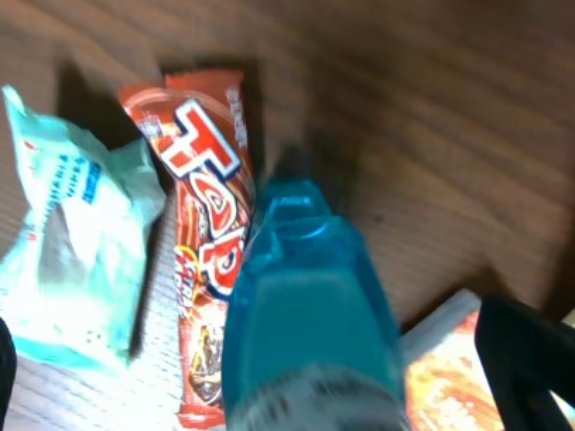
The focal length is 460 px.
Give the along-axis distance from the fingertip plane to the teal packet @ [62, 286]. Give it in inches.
That'd be 3.3 inches.
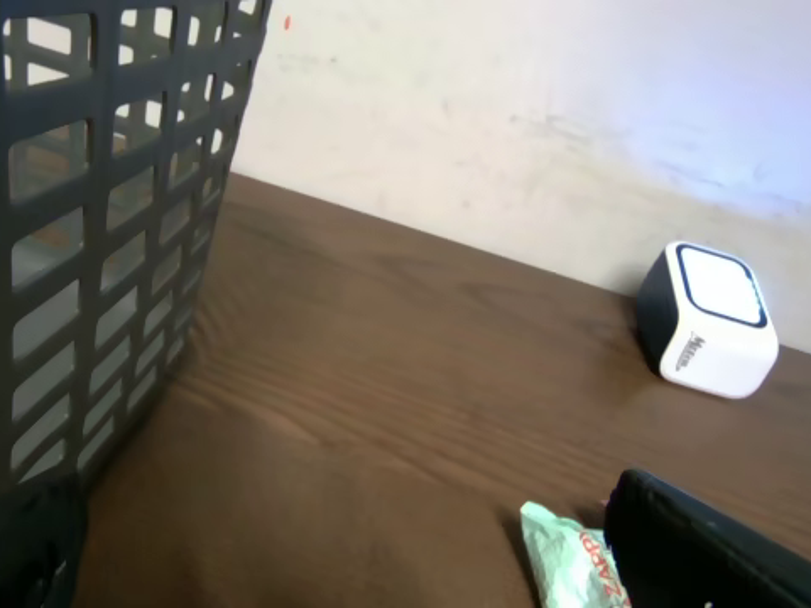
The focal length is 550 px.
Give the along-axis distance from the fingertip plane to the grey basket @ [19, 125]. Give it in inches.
That'd be 1.5 inches.
